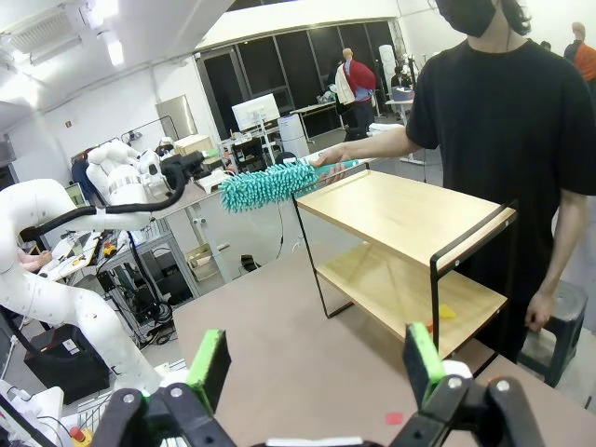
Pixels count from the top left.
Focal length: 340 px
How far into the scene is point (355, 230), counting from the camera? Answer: The camera is separated from point (355, 230) by 53.7 centimetres.
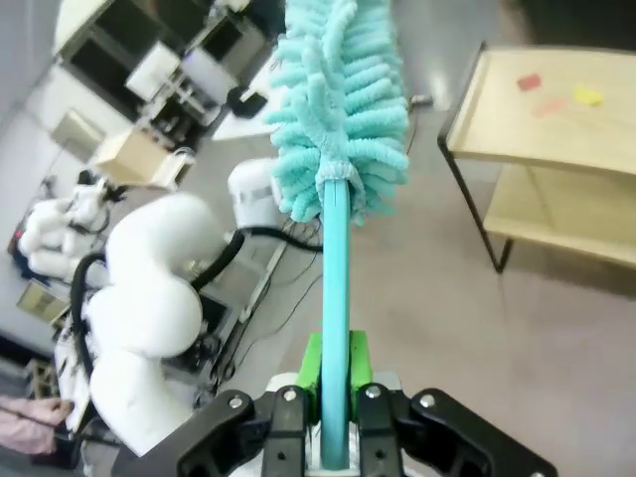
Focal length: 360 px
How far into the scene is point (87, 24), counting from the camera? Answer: The camera is separated from point (87, 24) by 419.0 centimetres.
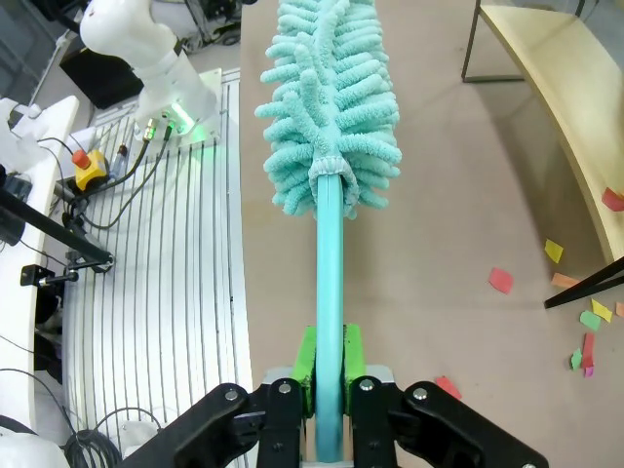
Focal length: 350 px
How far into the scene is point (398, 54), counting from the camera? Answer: The camera is separated from point (398, 54) by 57.3 centimetres.
